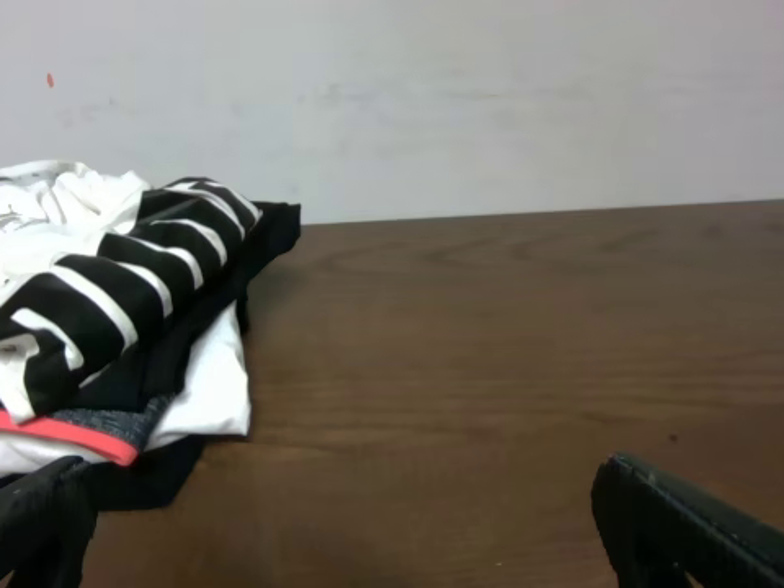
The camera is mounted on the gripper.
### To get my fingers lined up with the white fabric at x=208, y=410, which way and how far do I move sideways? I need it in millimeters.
80 mm left.

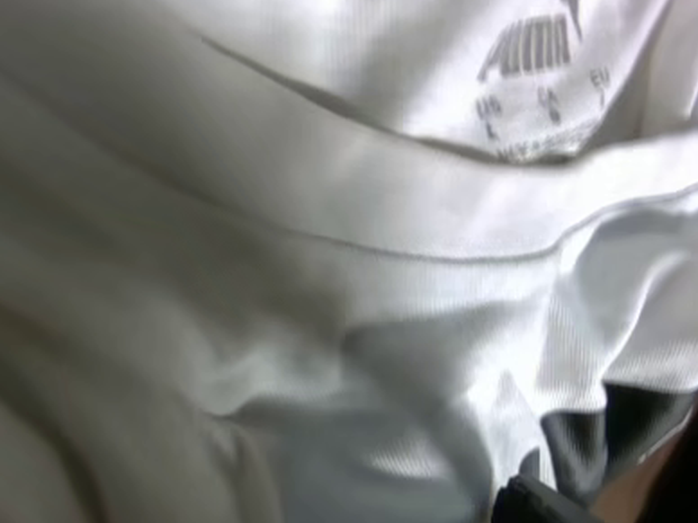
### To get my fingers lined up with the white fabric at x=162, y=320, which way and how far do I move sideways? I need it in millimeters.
23 mm left.

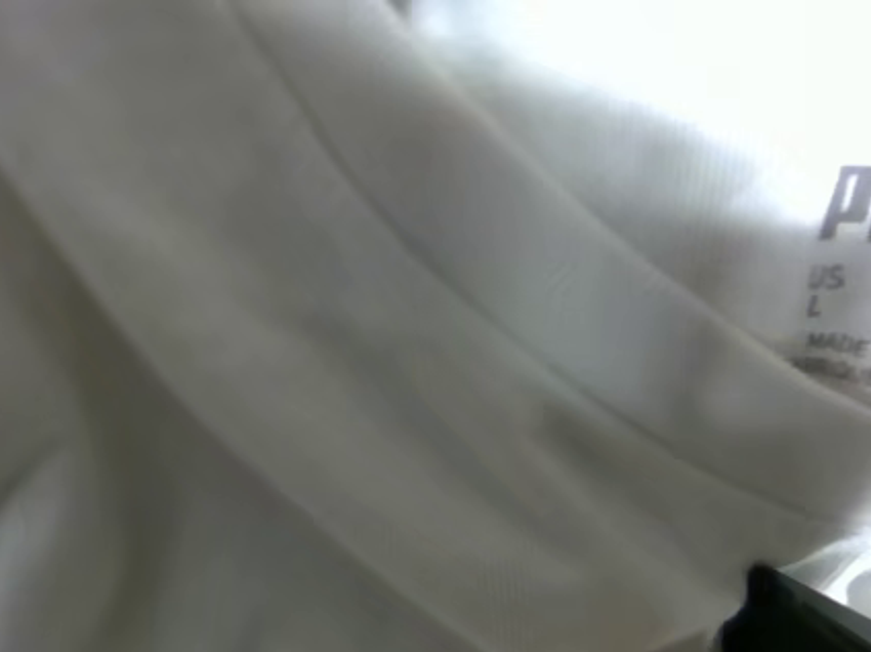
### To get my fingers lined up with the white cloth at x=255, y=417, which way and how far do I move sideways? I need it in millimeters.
21 mm left.

